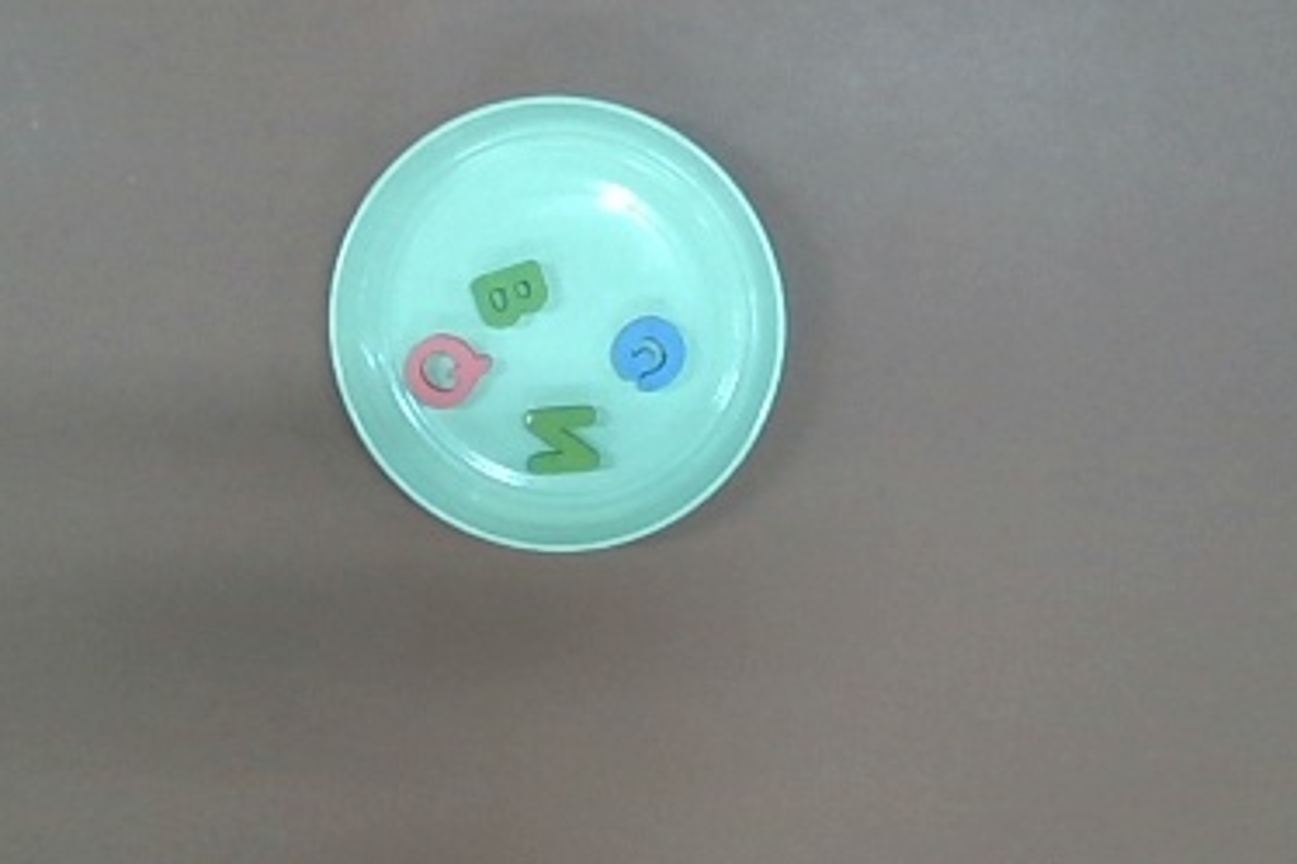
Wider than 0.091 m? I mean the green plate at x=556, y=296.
Yes
